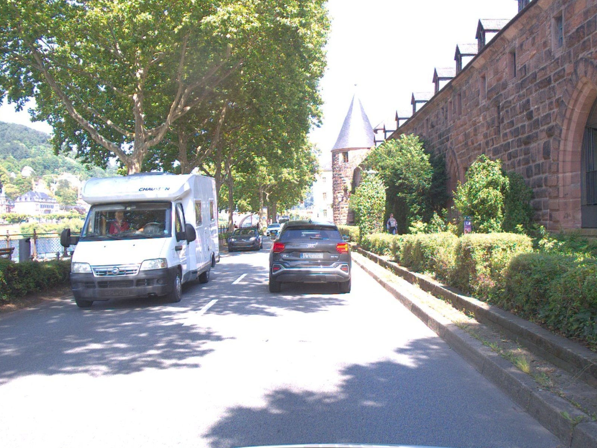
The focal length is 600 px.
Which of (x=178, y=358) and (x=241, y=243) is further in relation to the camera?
(x=241, y=243)

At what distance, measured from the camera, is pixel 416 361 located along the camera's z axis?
6.73 m

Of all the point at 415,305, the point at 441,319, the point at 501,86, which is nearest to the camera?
the point at 441,319

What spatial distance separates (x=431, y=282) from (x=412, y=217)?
25226mm

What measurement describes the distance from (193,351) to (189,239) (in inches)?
211

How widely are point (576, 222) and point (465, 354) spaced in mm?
15557

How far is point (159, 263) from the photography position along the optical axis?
38.4 feet

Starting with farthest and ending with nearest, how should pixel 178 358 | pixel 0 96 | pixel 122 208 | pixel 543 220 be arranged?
pixel 0 96
pixel 543 220
pixel 122 208
pixel 178 358

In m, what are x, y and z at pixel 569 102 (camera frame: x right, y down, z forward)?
(9.03, -3.85, 19.80)

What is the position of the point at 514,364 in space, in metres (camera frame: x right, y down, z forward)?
(2.09, 1.30, 5.78)

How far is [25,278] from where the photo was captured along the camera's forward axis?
505 inches

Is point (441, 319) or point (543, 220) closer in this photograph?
point (441, 319)

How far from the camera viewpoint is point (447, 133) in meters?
35.9

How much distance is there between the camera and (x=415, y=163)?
36.0 metres

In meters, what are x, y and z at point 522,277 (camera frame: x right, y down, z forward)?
(2.65, 0.61, 7.03)

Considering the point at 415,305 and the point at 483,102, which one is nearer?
the point at 415,305

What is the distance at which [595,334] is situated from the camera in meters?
5.26

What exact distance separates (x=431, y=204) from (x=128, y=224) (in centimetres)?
2571

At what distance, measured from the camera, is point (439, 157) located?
119ft

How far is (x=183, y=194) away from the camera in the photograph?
41.6 feet

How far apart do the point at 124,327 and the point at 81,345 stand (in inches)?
53.5

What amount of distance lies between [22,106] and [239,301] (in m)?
24.7

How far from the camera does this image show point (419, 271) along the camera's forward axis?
14113 millimetres
